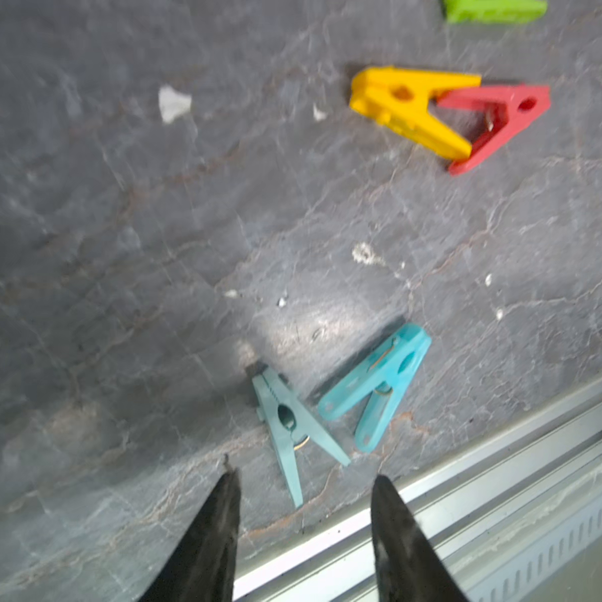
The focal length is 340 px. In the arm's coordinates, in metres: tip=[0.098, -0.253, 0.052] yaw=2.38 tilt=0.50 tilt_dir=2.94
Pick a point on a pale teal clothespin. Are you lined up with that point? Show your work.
Pale teal clothespin: pixel (289, 418)
Where the gripper would land: (266, 428)
Gap right in the picture ≈ 0.010 m
Gap up in the picture ≈ 0.000 m
Picture right, in the arm's axes = (cos(yaw), sin(yaw)) = (cos(2.38), sin(2.38)) = (-0.724, 0.690)
Picture up, in the arm's axes = (-sin(yaw), cos(yaw)) = (-0.690, -0.724)
Move = gap right × picture right + gap up × picture up = 0.010 × (-0.724, 0.690) + 0.000 × (-0.690, -0.724) = (-0.007, 0.007) m
Target = tip + move = (0.098, -0.253) + (-0.007, 0.007) = (0.091, -0.246) m
Length of the move = √((-0.007)² + 0.007²) = 0.010 m
Lined up (within 0.02 m)? 0.010 < 0.02, so yes
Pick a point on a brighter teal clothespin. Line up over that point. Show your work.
Brighter teal clothespin: pixel (381, 375)
Where the gripper would land: (266, 428)
Gap right in the picture ≈ 0.049 m
Gap up in the picture ≈ 0.011 m
Picture right, in the arm's axes = (cos(yaw), sin(yaw)) = (cos(2.38), sin(2.38)) = (-0.724, 0.690)
Picture up, in the arm's axes = (-sin(yaw), cos(yaw)) = (-0.690, -0.724)
Move = gap right × picture right + gap up × picture up = 0.049 × (-0.724, 0.690) + 0.011 × (-0.690, -0.724) = (-0.043, 0.026) m
Target = tip + move = (0.098, -0.253) + (-0.043, 0.026) = (0.055, -0.227) m
Length of the move = √((-0.043)² + 0.026²) = 0.050 m
Already lined up (within 0.02 m)? 0.050 ≥ 0.02, so no
